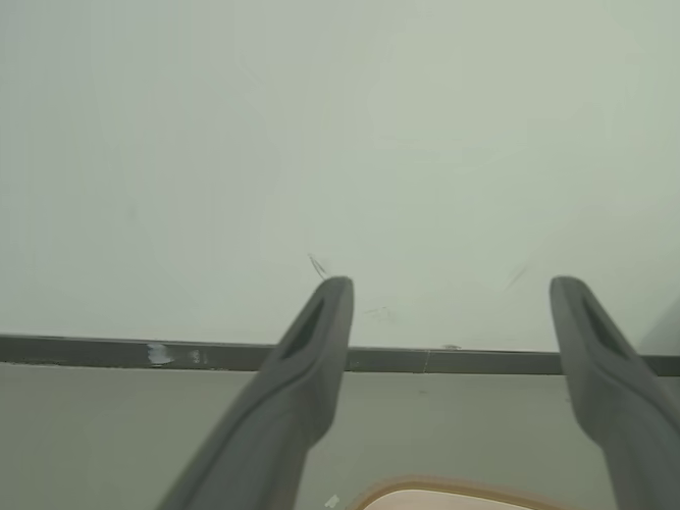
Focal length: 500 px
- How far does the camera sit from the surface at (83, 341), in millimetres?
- Around 702 mm.
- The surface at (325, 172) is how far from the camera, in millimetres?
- Around 546 mm.
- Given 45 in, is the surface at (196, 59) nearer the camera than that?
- Yes.
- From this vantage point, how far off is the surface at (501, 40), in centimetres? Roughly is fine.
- Around 45 cm.
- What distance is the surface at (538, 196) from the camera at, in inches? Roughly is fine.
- Around 22 in.
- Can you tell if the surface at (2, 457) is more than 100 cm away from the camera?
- No.
